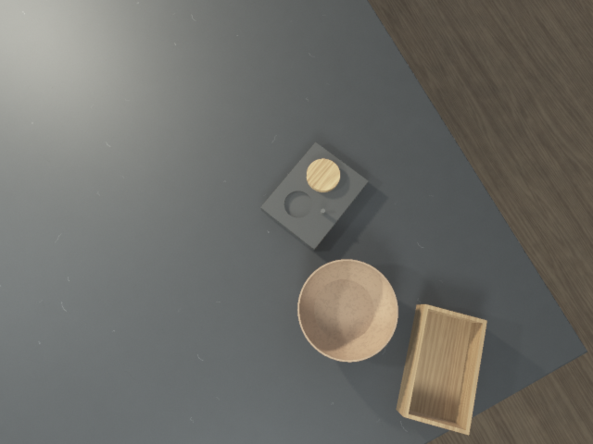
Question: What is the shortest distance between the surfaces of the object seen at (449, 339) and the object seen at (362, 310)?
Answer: 0.026 meters

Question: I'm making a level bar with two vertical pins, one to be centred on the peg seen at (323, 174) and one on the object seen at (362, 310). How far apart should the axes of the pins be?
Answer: 0.145 meters

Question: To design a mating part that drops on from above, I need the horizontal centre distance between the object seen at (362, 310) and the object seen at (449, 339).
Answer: 0.109 meters

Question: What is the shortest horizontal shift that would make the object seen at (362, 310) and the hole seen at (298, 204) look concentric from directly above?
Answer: 0.121 meters

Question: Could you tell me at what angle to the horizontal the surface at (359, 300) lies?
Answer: 0 degrees

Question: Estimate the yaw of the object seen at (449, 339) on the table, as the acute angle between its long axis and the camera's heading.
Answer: 13 degrees

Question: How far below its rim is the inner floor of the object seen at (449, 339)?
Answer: 0.026 meters

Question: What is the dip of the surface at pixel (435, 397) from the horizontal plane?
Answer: 0 degrees

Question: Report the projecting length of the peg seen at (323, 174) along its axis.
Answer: 0.007 meters

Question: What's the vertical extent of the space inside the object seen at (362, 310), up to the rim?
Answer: 0.031 meters

